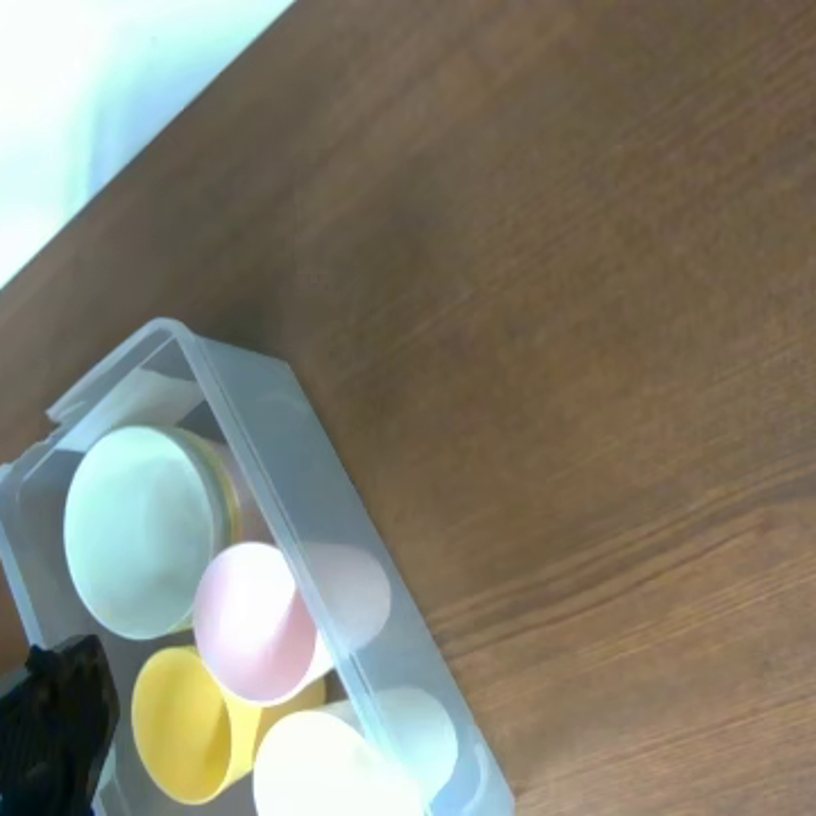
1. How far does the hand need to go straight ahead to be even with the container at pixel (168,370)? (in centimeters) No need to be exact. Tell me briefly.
Approx. 31 cm.
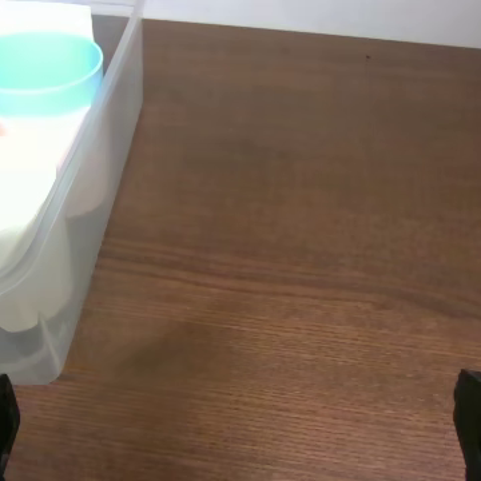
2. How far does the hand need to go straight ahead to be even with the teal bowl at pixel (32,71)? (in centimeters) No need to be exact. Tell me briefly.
Approx. 21 cm.
